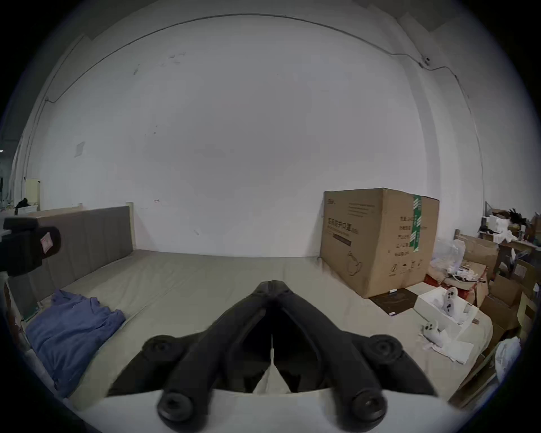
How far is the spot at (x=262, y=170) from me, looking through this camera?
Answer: Approximately 42.2 in.
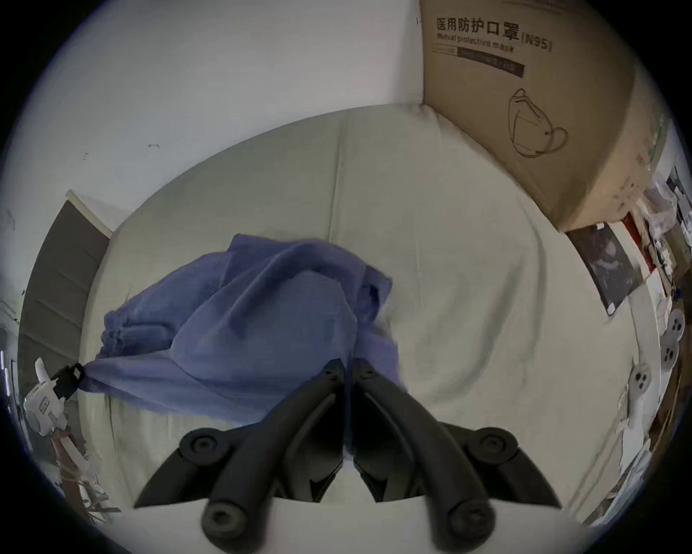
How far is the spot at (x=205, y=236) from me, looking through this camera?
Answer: Approximately 11.9 in.
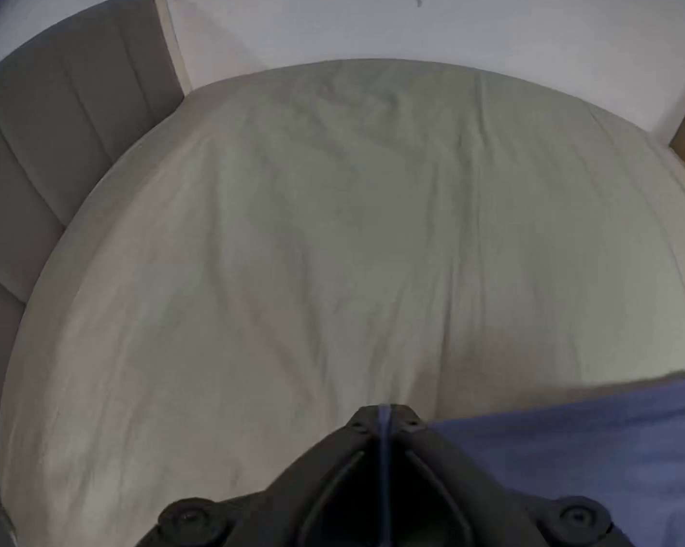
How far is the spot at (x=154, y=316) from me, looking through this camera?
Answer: Approximately 7.2 in.
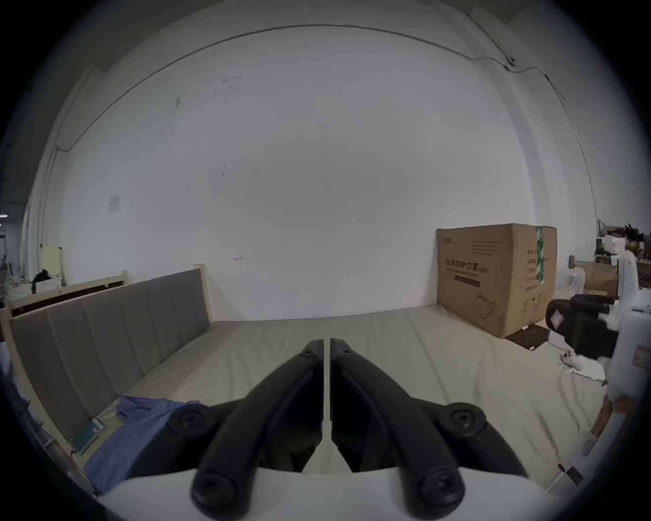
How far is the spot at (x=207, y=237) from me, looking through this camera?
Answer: Approximately 42.0 in.
